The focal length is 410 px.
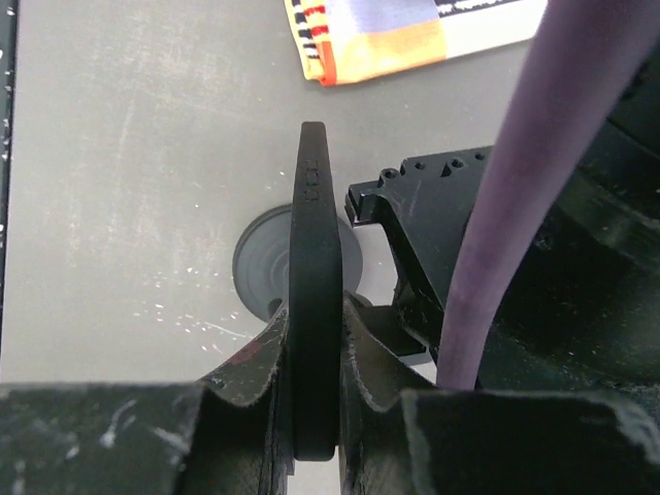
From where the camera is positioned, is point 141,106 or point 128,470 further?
point 141,106

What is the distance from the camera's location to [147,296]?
0.34 meters

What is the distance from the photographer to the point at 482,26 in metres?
0.32

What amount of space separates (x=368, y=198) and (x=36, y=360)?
35.9 centimetres

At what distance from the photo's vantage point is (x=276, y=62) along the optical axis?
1.000 ft

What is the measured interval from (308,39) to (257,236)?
0.508ft

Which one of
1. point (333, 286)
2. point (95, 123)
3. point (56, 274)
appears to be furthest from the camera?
point (56, 274)

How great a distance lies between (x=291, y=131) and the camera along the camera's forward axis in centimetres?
32.2

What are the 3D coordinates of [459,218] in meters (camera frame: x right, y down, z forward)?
(0.032, -0.008, 0.100)

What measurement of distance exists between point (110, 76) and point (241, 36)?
98mm

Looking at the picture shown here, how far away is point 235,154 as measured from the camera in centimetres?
31.9

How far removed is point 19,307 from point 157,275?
10.9 centimetres

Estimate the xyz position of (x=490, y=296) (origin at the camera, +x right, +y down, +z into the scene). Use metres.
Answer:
(0.032, 0.009, 0.080)

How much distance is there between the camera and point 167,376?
364 mm

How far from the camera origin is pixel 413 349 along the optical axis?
0.18 meters

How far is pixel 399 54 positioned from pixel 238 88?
4.95 inches

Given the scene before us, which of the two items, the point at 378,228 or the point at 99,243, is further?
the point at 378,228

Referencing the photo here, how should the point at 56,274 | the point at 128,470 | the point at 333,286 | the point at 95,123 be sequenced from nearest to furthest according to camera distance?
the point at 128,470 < the point at 333,286 < the point at 95,123 < the point at 56,274

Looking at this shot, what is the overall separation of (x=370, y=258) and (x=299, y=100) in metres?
0.15

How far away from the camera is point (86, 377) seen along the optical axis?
348 mm

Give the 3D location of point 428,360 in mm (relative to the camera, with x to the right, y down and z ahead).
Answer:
(45, 50, 185)

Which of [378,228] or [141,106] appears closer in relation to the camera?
[141,106]

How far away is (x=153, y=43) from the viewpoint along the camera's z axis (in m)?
0.28
